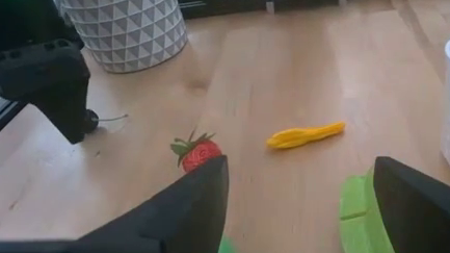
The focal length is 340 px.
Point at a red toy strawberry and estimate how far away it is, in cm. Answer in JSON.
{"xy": [194, 151], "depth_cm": 25.7}
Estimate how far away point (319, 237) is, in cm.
21.8
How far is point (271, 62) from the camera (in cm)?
39.8
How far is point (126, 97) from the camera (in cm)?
38.4
